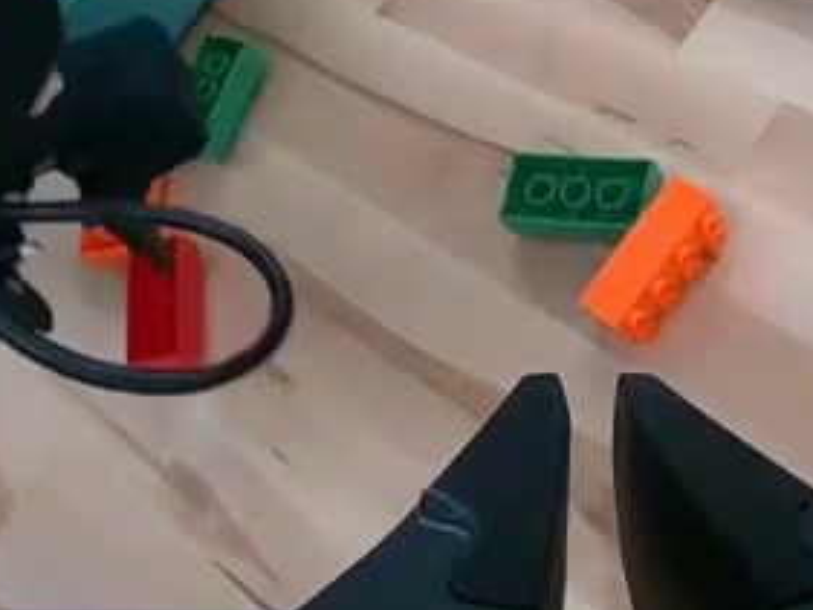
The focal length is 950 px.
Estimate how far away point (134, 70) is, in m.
0.332
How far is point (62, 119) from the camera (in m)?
0.329
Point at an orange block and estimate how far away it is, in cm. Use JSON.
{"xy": [666, 255], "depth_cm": 36.5}
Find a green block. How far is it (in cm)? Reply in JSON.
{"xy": [574, 198], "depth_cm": 40.4}
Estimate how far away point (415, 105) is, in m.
0.471
